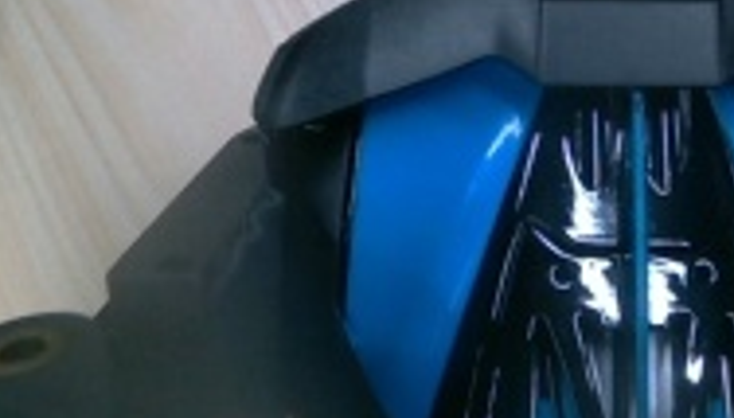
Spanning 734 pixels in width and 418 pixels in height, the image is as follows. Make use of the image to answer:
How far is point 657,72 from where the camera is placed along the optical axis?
0.239 ft

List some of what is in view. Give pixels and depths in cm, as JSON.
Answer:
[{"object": "glossy blue-and-black toy car", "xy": [634, 236], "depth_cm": 7.4}]

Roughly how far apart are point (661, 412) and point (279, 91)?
4.5 centimetres

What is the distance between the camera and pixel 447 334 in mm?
76

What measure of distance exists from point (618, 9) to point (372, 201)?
0.093 ft

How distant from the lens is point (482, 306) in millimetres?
76

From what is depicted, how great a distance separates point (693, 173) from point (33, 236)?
6.00 inches

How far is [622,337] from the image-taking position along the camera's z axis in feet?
0.239

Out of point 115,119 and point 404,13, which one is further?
point 115,119

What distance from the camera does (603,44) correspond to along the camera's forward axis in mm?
74

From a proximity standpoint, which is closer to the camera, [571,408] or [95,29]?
[571,408]

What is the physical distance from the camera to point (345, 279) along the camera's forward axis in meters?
0.079

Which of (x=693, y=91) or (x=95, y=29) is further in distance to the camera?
(x=95, y=29)

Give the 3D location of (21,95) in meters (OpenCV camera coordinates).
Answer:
(-0.076, -0.026, 0.205)

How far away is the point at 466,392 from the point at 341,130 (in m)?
0.026

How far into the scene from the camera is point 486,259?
7.5 cm

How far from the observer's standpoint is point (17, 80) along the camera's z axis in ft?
0.680

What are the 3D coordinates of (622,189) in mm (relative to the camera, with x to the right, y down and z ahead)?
(23, -2, 74)
